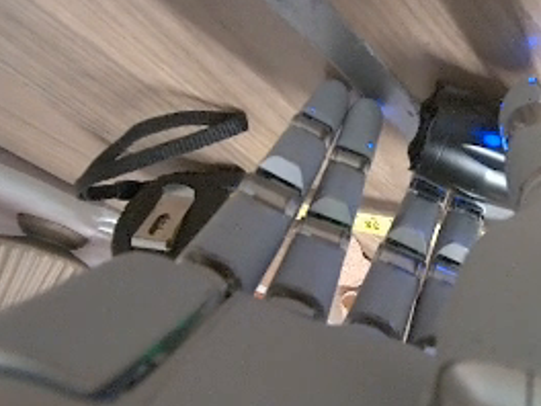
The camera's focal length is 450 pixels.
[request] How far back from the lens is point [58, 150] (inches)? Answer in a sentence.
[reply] Point [58, 150] has a depth from the camera of 12.8 in.
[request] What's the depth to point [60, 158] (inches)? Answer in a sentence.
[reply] From the lens, point [60, 158] is about 13.2 in away.
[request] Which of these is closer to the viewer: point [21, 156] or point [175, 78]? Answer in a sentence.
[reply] Of point [175, 78] and point [21, 156], the one nearer the lens is point [175, 78].
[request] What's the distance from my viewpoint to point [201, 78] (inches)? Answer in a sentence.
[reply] The camera is separated from point [201, 78] by 8.2 in.
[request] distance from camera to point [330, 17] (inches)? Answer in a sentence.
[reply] Point [330, 17] is at a depth of 6.0 in.
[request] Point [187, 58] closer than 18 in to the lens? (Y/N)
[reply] Y
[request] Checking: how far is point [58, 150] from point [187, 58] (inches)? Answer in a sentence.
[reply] Point [58, 150] and point [187, 58] are 6.1 in apart.
